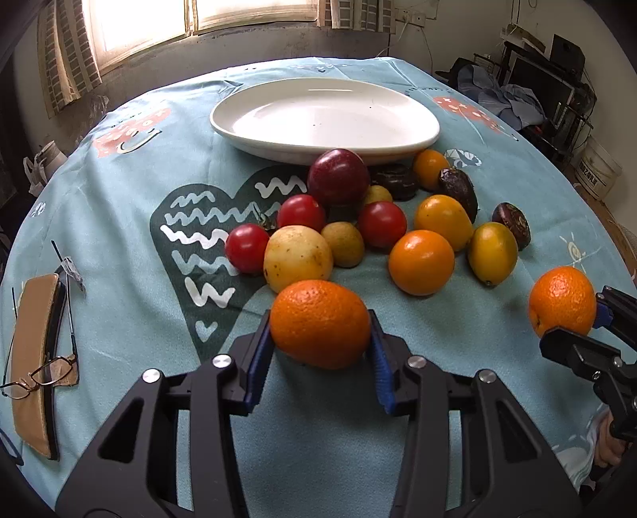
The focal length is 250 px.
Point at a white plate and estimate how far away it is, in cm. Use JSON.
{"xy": [290, 121], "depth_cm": 25.8}
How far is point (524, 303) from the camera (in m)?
0.129
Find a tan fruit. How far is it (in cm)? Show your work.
Location: (343, 238)
Edge pixels: (335, 222), (355, 265)
Apparent span = sqrt((355 - 335)^2 + (265 - 222)^2) = 47 px
True span: about 2.8 cm
Depth = focal length * true span / apparent span = 250 * 2.8 / 47 = 14.9 cm
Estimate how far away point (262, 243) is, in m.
0.137
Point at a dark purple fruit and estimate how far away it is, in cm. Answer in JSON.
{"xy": [454, 182], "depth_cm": 15.9}
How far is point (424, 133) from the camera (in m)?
0.229
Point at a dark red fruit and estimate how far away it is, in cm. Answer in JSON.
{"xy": [339, 177], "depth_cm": 14.5}
